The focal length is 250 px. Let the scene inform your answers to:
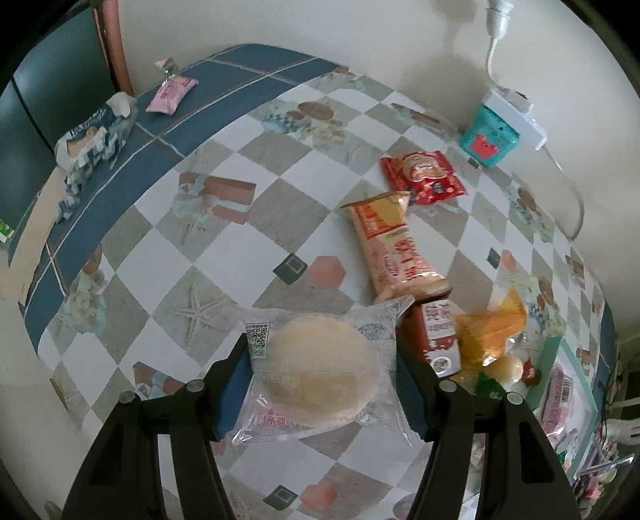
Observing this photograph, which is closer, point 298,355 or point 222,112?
point 298,355

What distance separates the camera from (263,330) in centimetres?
11.0

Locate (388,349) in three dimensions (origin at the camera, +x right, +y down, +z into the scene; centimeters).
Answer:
(3.2, 3.4, 10.6)

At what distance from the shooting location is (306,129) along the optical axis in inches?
10.66

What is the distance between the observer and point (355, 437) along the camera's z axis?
0.553 feet

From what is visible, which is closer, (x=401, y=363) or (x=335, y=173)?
(x=401, y=363)

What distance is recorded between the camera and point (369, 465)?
16.0 centimetres

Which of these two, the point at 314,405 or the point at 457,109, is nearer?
the point at 314,405

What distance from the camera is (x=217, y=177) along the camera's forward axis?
0.23 m

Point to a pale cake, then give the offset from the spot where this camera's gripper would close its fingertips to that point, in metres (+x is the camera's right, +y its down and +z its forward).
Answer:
[320, 368], offset (0.001, 0.005, -0.032)

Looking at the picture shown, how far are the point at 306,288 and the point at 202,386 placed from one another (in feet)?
0.46

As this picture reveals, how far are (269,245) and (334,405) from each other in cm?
15.2

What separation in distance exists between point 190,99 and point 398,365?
0.44 m

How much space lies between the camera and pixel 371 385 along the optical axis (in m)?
0.10

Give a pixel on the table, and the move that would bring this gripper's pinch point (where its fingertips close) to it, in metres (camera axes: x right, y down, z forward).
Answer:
(224, 256), offset (-0.082, -0.051, 0.073)

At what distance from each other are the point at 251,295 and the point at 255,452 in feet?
0.43

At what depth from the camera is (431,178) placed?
23.6 centimetres

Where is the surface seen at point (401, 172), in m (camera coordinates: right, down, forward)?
(0.091, -0.114, 0.246)

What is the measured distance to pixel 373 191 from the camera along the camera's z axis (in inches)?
9.85
